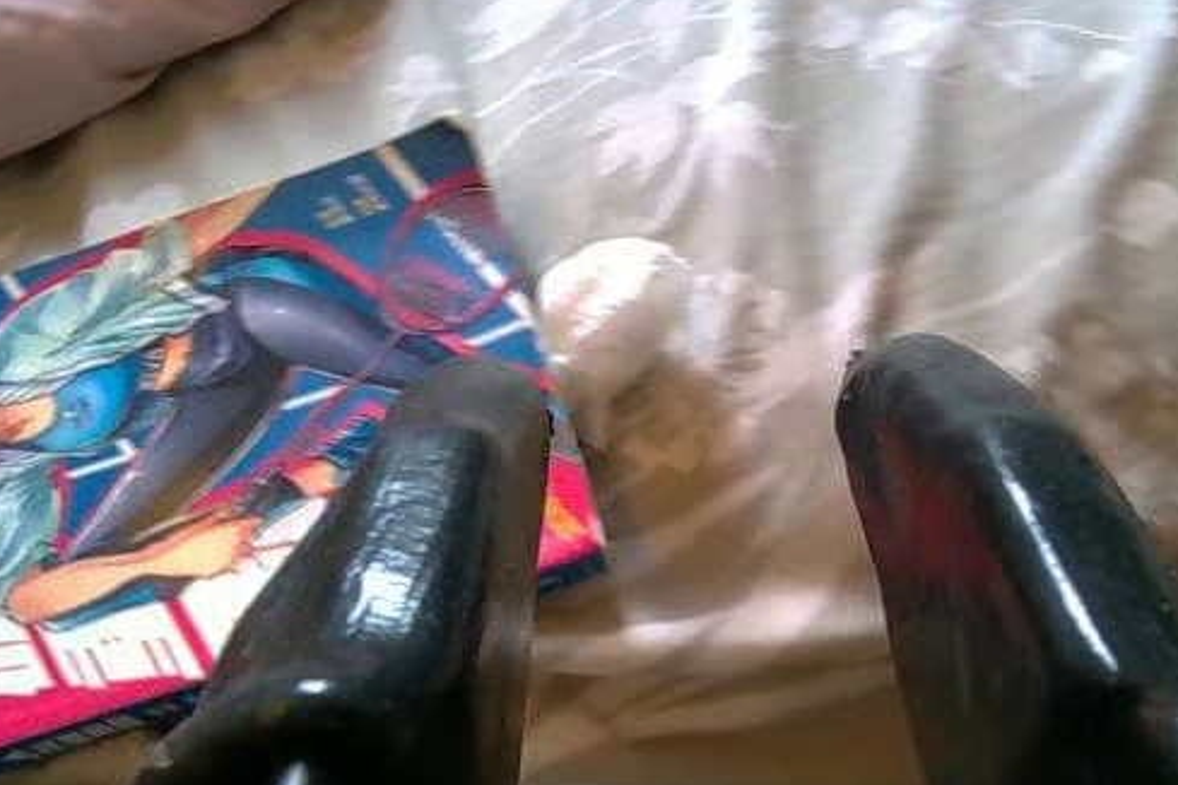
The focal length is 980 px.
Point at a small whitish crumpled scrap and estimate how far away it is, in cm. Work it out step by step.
Position in the image: (610, 287)
Edge pixels: (558, 383), (649, 241)
Size in pixels = sqrt((649 - 558)**2 + (383 - 241)**2) = 169 px
Physical size ~ 4.7 cm
Depth = focal length * physical size / size in pixels = 980 * 4.7 / 169 = 27.3 cm
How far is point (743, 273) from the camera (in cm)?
27.5
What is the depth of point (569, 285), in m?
0.254
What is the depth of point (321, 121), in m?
0.323
